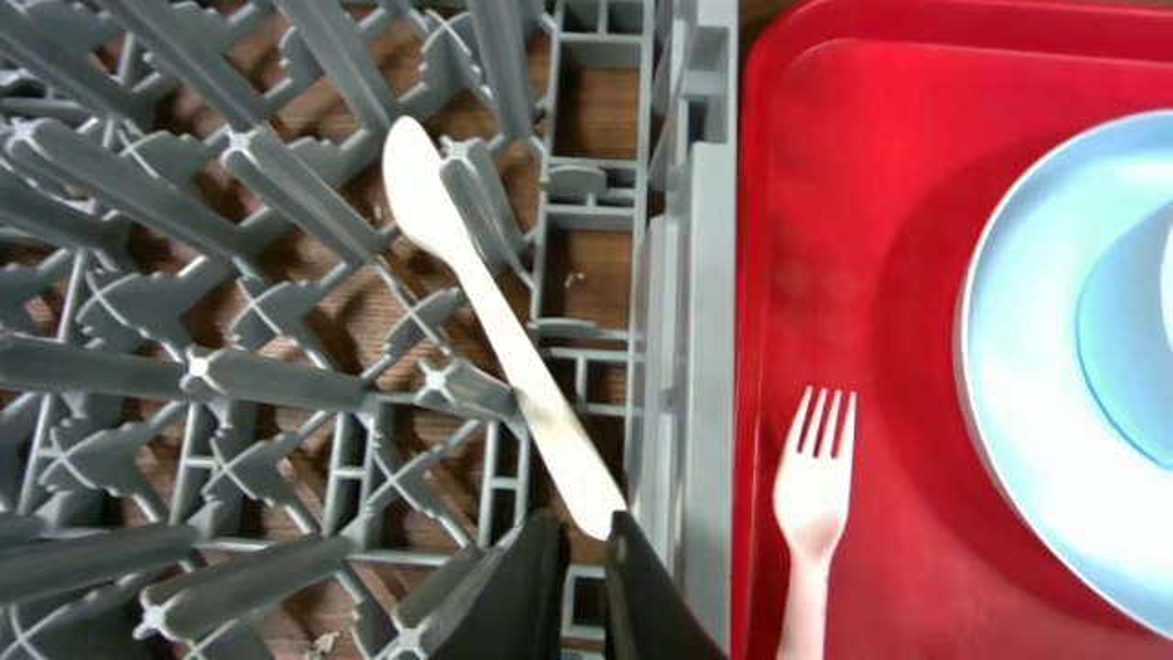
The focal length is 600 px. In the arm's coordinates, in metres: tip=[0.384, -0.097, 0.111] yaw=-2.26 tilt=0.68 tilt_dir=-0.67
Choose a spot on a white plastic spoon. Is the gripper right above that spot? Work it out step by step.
White plastic spoon: pixel (481, 314)
Where the gripper would land: (589, 505)
Gap right in the image: about -0.037 m
Gap up in the image: about 0.060 m
Image right, in the arm's axes = (cos(yaw), sin(yaw)) = (cos(-2.26), sin(-2.26)) = (-0.636, -0.772)
Image up, in the arm's axes = (-sin(yaw), cos(yaw)) = (0.772, -0.636)
Move = gap right * image right + gap up * image up = -0.037 * (-0.636, -0.772) + 0.060 * (0.772, -0.636) = (0.070, -0.010) m
Target = tip + move = (0.384, -0.097) + (0.070, -0.010) = (0.454, -0.107) m
Distance to move = sqrt(0.070^2 + (-0.010)^2) = 0.071 m
Lined up (within 0.02 m)? 0.071 >= 0.02, so no
